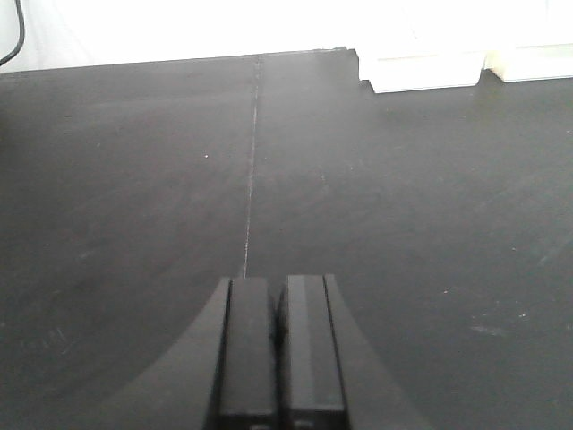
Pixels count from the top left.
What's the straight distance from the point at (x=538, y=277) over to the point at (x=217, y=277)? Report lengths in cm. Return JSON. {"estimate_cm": 22.2}
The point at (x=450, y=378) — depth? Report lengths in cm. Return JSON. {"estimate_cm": 24.6}
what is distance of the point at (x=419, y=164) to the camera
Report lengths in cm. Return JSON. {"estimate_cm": 42.8}
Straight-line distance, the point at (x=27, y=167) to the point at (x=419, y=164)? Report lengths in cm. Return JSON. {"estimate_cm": 40.9}
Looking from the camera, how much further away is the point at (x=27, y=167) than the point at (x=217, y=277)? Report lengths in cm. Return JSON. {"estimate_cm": 15.6}
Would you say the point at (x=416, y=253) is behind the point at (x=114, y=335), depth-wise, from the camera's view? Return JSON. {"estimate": true}
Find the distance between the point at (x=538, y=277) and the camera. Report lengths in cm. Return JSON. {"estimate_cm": 30.2}
